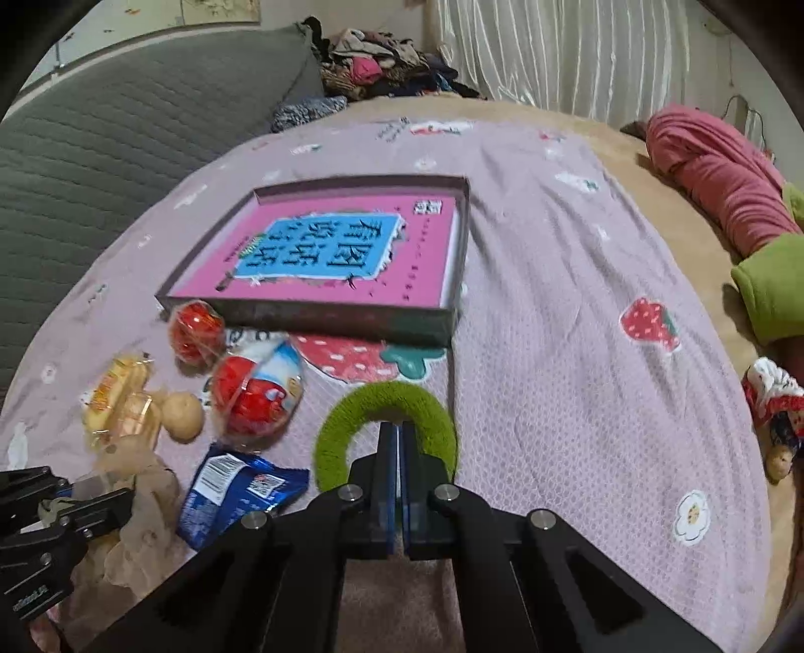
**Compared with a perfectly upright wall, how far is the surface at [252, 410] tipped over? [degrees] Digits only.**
31

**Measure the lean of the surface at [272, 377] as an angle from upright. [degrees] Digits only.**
29

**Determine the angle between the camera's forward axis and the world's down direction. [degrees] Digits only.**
44

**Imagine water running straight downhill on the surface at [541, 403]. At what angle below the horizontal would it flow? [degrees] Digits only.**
0

